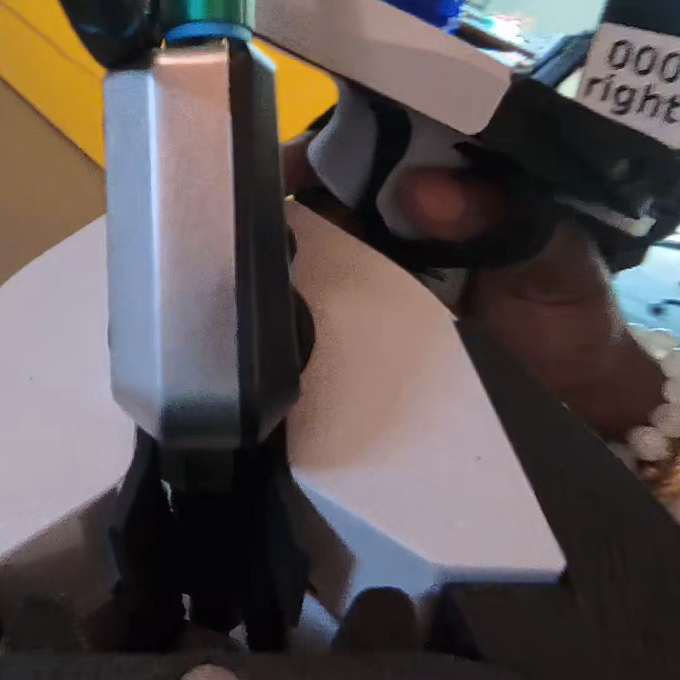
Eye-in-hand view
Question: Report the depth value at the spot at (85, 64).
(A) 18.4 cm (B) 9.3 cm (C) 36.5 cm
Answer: (C)

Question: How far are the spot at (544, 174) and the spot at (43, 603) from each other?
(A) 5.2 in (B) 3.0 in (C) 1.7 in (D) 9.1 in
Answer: (A)

